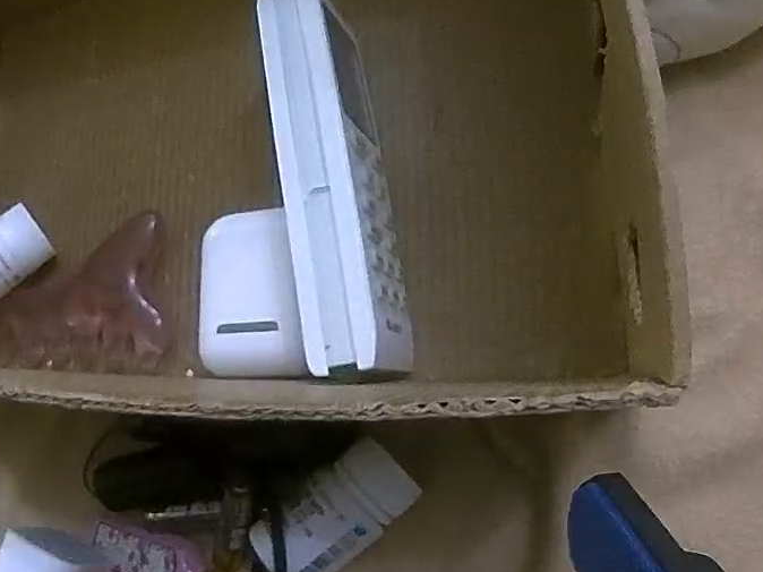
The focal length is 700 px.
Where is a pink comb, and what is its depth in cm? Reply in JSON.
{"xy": [110, 308], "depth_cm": 25.2}
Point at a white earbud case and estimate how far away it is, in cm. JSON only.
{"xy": [246, 308], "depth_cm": 21.7}
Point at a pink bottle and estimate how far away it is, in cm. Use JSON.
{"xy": [149, 560], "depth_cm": 21.0}
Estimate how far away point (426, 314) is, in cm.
20.8
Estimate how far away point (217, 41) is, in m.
0.264
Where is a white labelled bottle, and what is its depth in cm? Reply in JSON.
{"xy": [348, 518], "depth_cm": 18.4}
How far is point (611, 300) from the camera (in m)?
0.185
